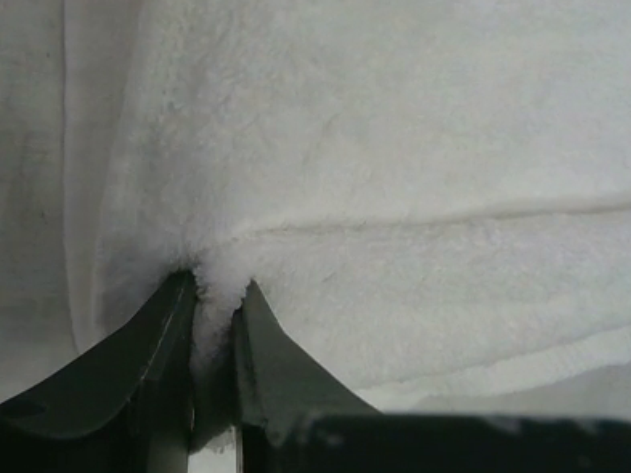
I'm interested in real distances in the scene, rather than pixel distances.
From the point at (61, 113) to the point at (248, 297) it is 0.056 meters.
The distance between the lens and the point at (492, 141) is 0.210 meters.
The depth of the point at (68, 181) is 0.135 meters.
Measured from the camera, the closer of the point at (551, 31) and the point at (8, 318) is the point at (8, 318).
